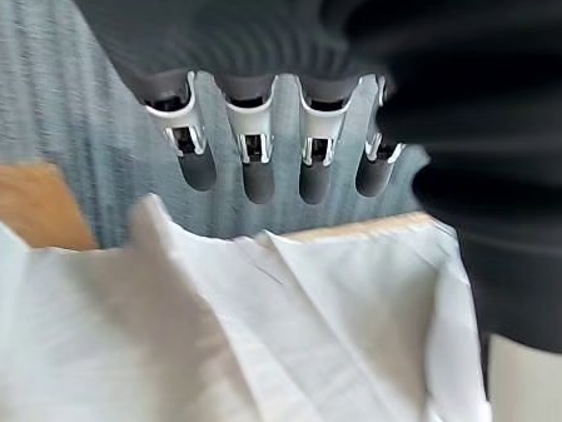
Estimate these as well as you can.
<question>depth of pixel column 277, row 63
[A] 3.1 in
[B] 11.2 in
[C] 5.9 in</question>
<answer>[A]</answer>
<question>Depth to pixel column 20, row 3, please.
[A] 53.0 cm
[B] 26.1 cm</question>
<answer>[A]</answer>
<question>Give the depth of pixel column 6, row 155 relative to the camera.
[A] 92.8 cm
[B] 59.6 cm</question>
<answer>[B]</answer>
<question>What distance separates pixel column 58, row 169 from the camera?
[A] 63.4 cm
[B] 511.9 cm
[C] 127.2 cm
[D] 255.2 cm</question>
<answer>[A]</answer>
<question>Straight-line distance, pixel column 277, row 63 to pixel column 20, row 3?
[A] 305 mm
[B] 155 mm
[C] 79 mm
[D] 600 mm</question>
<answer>[D]</answer>
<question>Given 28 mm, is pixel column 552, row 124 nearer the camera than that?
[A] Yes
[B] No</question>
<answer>[B]</answer>
